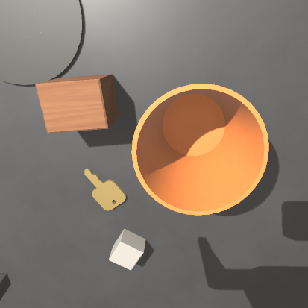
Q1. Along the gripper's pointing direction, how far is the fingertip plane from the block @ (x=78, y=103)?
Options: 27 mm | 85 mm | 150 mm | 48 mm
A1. 150 mm

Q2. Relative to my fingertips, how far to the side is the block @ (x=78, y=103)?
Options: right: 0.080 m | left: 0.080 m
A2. left: 0.080 m

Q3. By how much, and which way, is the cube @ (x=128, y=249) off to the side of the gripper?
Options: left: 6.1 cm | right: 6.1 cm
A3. left: 6.1 cm

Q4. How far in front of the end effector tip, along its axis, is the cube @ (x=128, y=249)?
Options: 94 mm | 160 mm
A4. 160 mm

